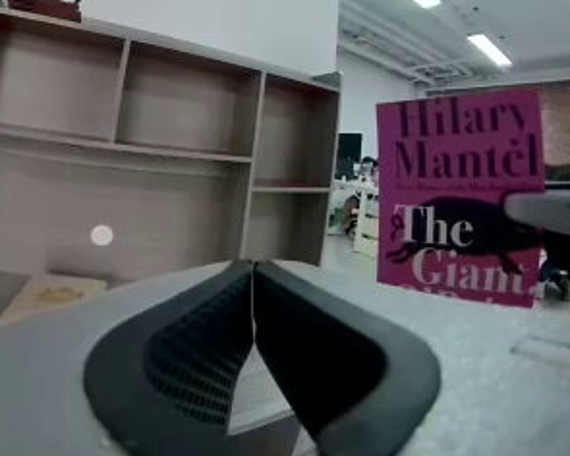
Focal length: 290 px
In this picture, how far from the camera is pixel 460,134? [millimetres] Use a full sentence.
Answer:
Pixel 460,134 lies at roughly 253 mm from the camera.
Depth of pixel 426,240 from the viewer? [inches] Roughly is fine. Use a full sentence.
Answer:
In this image, the depth of pixel 426,240 is roughly 12 in.
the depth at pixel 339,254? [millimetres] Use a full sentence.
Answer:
Looking through the camera, pixel 339,254 is about 3348 mm away.
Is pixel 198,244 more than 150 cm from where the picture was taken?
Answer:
No
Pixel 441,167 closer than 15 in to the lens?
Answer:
Yes
